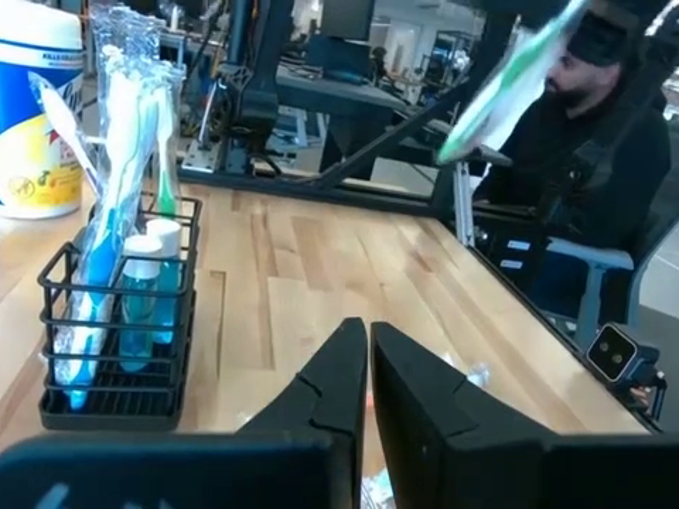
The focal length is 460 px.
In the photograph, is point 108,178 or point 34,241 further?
point 34,241

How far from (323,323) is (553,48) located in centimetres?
27.5

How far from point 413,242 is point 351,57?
2.345ft

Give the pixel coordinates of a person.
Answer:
[592,170]

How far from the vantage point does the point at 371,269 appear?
0.541m

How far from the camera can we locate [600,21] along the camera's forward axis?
1.076 ft

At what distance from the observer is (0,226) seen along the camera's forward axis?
16.83 inches

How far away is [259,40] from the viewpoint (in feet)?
2.054

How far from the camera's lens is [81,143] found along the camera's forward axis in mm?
288

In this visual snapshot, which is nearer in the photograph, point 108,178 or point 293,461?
point 293,461

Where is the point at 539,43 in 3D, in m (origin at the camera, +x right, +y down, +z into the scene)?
(0.121, -0.128, 0.280)

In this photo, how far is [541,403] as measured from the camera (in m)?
0.391

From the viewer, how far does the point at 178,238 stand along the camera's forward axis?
1.019ft

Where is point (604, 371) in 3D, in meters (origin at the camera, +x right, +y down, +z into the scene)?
(0.247, 0.109, 0.431)

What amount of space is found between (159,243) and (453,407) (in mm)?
257

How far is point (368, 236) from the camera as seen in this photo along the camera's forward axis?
62.9 cm

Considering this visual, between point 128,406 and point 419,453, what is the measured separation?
0.845ft
